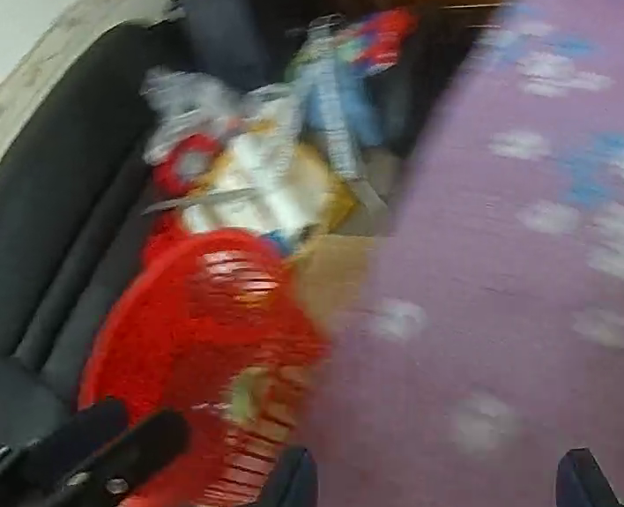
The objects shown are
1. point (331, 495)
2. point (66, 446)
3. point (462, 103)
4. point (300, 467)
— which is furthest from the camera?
point (462, 103)

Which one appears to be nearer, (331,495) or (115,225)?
(331,495)

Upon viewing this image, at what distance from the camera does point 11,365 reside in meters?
1.007

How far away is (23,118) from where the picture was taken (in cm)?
121.8

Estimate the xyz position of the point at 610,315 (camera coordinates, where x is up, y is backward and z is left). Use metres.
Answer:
(-0.028, -0.230, -0.142)

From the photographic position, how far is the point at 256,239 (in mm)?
373

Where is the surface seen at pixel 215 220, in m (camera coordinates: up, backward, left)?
(0.061, -0.981, 0.178)

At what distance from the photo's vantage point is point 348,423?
286 mm

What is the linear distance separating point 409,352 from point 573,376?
0.304 feet

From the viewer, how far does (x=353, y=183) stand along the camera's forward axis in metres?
0.839

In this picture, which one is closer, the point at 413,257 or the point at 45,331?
the point at 413,257

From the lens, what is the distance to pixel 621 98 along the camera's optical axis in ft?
0.997

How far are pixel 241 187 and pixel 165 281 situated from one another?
54.3 cm

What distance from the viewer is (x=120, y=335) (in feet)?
1.411

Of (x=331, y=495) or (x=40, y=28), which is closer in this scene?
(x=331, y=495)

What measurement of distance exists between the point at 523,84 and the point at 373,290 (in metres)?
0.188

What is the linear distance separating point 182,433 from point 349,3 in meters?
1.250

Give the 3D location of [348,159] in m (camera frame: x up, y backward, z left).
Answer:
(0.154, -0.874, -0.056)

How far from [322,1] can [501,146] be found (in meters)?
1.014

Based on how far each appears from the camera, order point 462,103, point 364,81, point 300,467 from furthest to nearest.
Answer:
point 364,81 > point 462,103 > point 300,467

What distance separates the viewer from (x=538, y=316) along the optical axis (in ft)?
0.838

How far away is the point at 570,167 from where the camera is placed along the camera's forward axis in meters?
0.297

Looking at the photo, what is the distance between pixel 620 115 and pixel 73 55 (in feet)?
4.498
